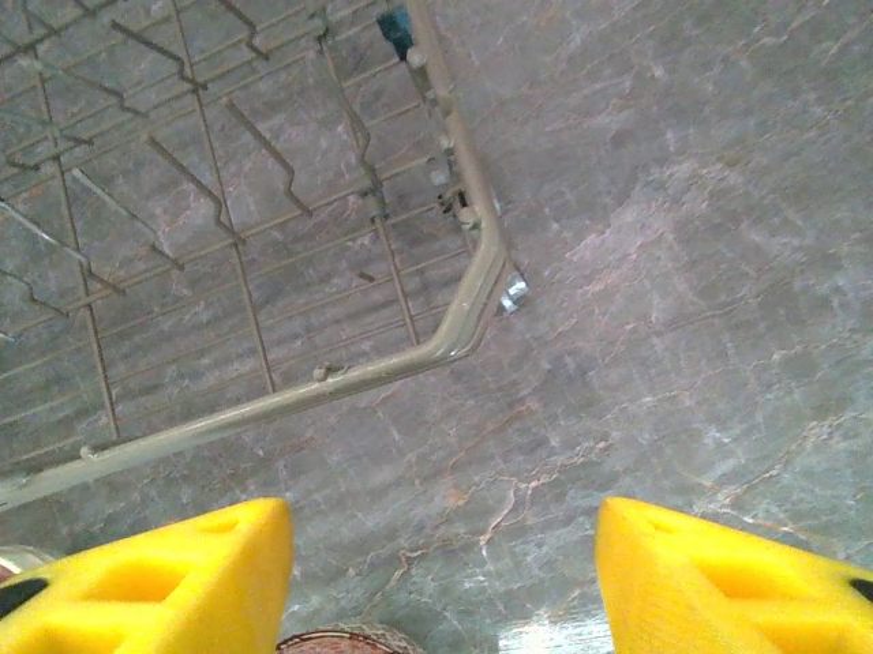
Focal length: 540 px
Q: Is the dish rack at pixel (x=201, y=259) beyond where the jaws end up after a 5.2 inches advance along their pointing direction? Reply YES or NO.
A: YES
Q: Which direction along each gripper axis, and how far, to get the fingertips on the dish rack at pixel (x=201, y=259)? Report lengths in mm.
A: 162 millimeters to the left, then 45 millimeters down, then 270 millimeters forward
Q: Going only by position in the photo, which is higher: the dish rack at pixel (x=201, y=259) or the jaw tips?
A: the dish rack at pixel (x=201, y=259)
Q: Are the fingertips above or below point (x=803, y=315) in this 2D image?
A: below
